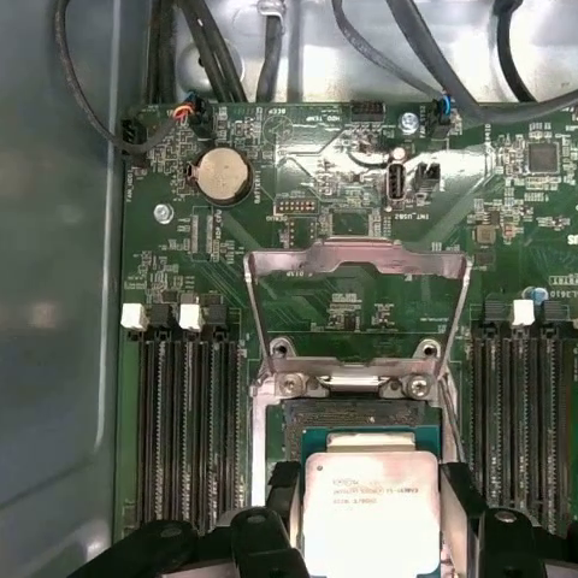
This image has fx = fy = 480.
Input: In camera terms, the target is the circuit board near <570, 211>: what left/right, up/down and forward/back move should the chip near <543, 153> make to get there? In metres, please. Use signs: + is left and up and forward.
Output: [-0.010, -0.022, -0.001]
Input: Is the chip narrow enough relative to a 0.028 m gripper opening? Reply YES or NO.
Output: YES.
